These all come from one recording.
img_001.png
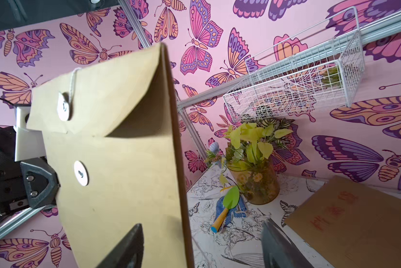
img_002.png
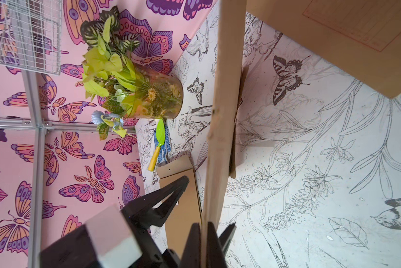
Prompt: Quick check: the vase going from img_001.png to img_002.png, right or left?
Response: Left.

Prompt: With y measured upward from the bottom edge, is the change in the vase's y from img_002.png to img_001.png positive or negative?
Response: Negative.

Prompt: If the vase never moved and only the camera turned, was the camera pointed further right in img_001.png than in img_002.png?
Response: No.

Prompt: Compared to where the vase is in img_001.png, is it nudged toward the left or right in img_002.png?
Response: Left.

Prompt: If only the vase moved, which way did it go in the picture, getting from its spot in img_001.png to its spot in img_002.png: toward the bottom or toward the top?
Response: Toward the top.

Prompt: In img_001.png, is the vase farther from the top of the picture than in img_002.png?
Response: Yes.

